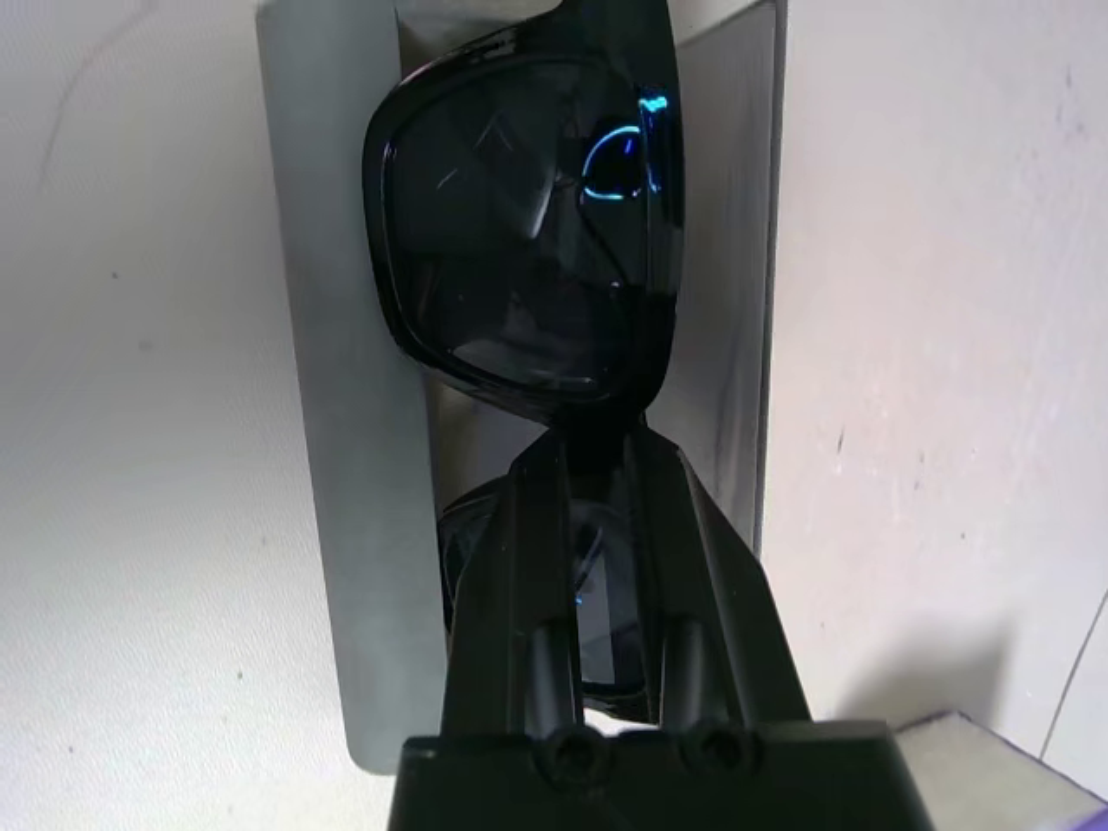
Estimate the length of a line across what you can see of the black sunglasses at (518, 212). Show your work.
Actual span ≈ 5.4 cm
Edges: (366, 212), (682, 212)
Span in pixels = 682 - 366 = 316 px
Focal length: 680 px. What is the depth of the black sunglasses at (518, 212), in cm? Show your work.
Depth = focal length × actual span / span in pixels = 680 × 5.4 / 316 = 11.6 cm
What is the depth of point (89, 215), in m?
0.125
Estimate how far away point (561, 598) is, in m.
0.088
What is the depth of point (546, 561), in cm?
9.4
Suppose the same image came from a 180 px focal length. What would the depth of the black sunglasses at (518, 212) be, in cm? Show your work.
Depth = focal length × actual span / span in pixels = 180 × 5.4 / 316 = 3.1 cm
